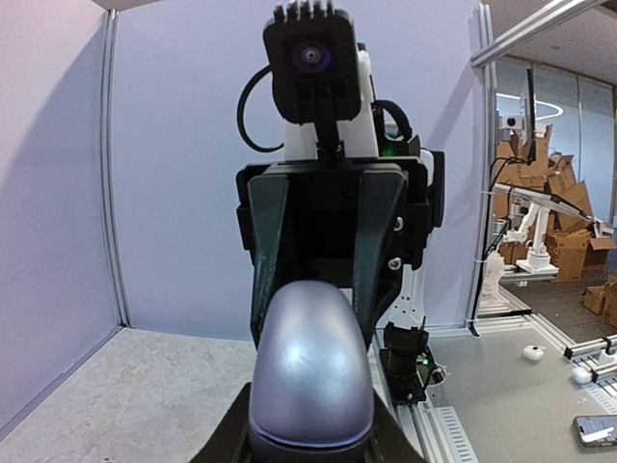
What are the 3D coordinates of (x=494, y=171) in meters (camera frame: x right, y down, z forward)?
(0.485, -0.144, 0.744)

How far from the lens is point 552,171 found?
3.223 metres

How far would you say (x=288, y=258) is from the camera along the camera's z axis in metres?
0.156

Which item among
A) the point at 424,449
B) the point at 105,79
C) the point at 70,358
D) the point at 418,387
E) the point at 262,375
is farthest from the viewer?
the point at 105,79

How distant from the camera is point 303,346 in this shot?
0.219 feet

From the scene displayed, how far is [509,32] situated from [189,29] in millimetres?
771

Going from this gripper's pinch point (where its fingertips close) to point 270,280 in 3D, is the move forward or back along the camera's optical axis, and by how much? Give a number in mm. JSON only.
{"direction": "forward", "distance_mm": 26}

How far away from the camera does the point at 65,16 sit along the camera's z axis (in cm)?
53.2

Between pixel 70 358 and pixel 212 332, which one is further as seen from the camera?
pixel 212 332

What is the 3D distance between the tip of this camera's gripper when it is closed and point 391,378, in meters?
0.619

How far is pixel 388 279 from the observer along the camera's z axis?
15.4 cm

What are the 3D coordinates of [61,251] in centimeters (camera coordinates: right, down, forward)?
(-58.5, 5.8, 63.6)

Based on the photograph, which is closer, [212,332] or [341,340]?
[341,340]

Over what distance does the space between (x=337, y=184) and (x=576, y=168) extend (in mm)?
5128

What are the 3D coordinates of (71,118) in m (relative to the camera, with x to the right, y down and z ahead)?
(-0.582, -0.271, 0.645)

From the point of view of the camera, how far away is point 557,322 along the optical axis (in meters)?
2.162

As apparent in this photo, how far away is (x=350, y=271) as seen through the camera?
175mm

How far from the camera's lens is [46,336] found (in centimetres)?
55.9

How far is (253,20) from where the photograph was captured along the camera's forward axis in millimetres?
719

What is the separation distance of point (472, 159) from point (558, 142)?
414.5cm

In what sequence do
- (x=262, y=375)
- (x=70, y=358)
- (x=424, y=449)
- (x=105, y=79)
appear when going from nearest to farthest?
(x=262, y=375) → (x=424, y=449) → (x=70, y=358) → (x=105, y=79)

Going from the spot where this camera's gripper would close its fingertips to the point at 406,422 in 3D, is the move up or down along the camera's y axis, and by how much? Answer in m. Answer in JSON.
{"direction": "down", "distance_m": 0.300}

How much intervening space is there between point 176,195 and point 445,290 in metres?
0.766

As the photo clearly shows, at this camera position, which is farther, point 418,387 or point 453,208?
point 453,208

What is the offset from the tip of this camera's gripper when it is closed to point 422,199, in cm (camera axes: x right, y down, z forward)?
(6.4, -6.8, 7.9)

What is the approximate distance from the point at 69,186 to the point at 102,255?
9.13 inches

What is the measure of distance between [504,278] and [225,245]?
1.071 m
